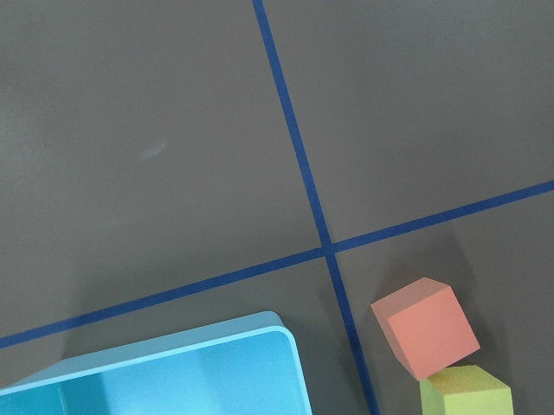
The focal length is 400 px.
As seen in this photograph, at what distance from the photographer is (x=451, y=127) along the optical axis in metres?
0.41

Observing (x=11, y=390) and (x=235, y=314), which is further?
(x=235, y=314)

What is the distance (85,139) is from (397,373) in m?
0.39

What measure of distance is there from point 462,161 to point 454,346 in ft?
0.60

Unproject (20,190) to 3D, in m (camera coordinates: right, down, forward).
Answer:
(-0.256, -0.019, 0.399)

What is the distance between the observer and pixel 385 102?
413 mm

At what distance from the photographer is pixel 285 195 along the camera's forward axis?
16.02 inches

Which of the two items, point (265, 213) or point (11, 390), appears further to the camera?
point (265, 213)

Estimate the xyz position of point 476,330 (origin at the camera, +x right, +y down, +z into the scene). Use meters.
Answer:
(0.203, 0.124, 0.409)

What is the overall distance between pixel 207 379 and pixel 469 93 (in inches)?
15.52

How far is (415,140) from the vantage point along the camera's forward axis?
16.24 inches

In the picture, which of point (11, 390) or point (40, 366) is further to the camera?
point (40, 366)

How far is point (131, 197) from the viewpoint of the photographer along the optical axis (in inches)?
15.82

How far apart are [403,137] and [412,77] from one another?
6.3cm

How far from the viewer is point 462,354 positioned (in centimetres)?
34.7

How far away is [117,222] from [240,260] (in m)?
0.13

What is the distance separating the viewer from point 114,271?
0.40m

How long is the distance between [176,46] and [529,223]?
405mm

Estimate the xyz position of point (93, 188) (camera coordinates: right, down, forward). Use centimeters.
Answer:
(-18.4, -2.1, 40.1)

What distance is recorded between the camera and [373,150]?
1.348ft

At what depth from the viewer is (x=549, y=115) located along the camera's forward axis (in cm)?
41.8
